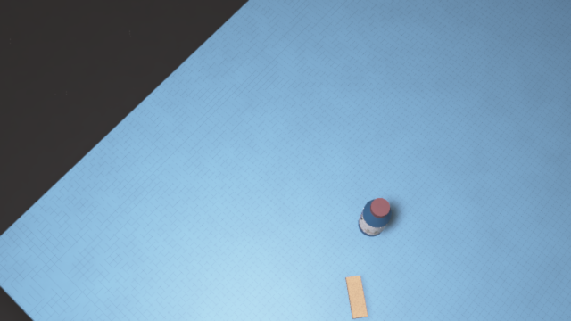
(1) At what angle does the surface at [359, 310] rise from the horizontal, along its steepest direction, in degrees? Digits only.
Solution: 0
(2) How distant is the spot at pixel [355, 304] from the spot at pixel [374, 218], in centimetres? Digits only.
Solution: 15.3
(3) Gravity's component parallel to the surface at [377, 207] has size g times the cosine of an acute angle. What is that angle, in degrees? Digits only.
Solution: 89
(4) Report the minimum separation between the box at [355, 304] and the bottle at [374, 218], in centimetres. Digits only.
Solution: 7.2
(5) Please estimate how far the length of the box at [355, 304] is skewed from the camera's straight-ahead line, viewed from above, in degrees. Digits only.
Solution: 7
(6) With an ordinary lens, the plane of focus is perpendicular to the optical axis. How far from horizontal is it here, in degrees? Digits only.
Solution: 20
